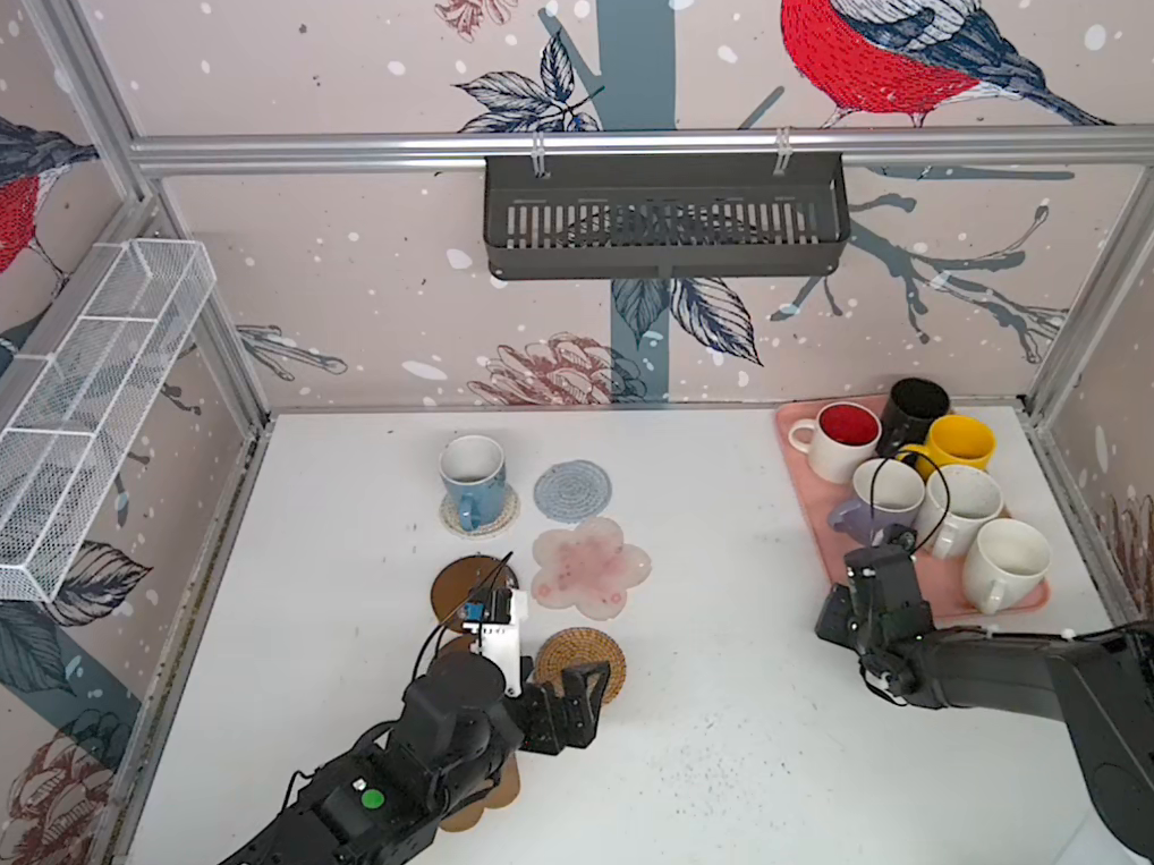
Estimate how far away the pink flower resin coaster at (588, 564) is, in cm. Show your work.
Physical span ≈ 14.8 cm
Edge pixels: (533, 551), (644, 578)
Span in pixels = √((644 − 533)² + (578 − 551)²) = 114 px
Focal length ≈ 820 px
Distance = focal length × physical span / span in pixels = 820 × 14.8 / 114 = 106.5 cm
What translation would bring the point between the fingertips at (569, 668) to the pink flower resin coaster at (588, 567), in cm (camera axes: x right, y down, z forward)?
1.3, -6.9, 25.8
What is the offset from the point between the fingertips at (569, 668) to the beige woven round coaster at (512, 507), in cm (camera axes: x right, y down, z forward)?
-9.1, -14.4, 32.4
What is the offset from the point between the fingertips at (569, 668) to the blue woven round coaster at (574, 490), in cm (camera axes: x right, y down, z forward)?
-0.8, -16.7, 33.2
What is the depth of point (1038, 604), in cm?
100.6
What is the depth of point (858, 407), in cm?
112.4
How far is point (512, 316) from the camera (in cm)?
116.0
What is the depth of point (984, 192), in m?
1.021
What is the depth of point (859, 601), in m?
0.804
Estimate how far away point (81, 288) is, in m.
0.860
